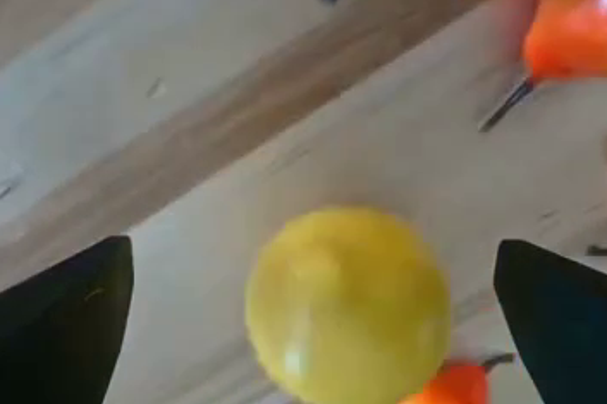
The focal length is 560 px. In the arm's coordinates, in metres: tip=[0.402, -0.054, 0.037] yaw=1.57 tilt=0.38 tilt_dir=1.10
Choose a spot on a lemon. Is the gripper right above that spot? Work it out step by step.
Lemon: pixel (348, 289)
Going straight down, the gripper lands at: (313, 267)
Error right in the image ≈ 0.002 m
Error up in the image ≈ 0.003 m
Image right, in the arm's axes = (cos(yaw), sin(yaw)) = (cos(1.57), sin(1.57)) = (0.001, 1.000)
Image up, in the arm's axes = (-sin(yaw), cos(yaw)) = (-1.000, 0.001)
Move = error right · image right + error up · image up = 0.002 · (0.001, 1.000) + 0.003 · (-1.000, 0.001) = (-0.003, 0.002) m
Goal = tip + move = (0.402, -0.054) + (-0.003, 0.002) = (0.399, -0.052) m
Length of the move = √((-0.003)² + 0.002²) = 0.004 m
Lined up (within 0.02 m)? 0.004 < 0.02, so yes
